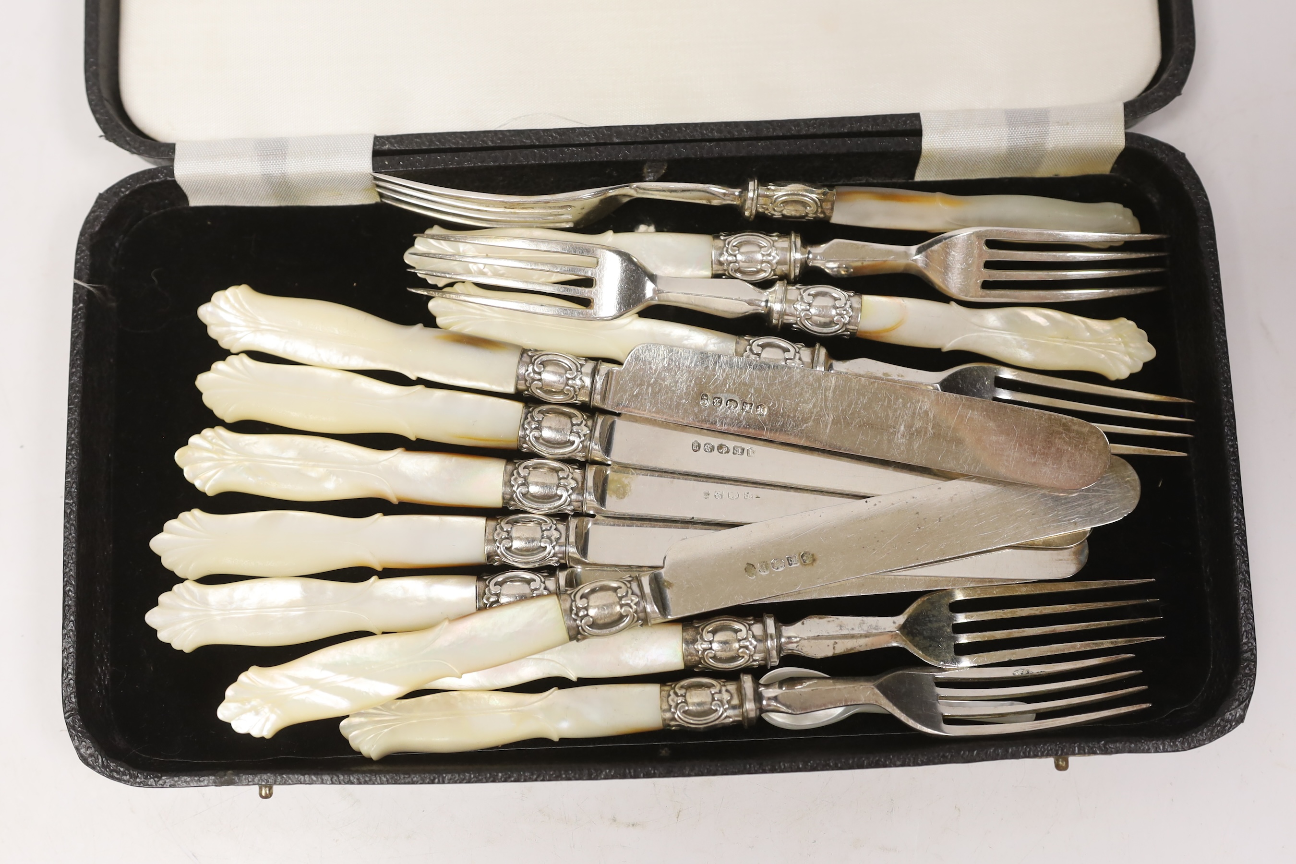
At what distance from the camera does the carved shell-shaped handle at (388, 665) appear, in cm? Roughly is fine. Its depth is about 27 cm.
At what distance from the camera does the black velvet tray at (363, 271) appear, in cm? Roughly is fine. Its depth is about 31 cm.
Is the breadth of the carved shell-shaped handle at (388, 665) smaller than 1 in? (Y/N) Y
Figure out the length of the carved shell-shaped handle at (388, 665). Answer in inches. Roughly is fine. Maybe 3 in.
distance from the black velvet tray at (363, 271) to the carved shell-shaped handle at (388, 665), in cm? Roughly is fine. I'd say 10 cm.
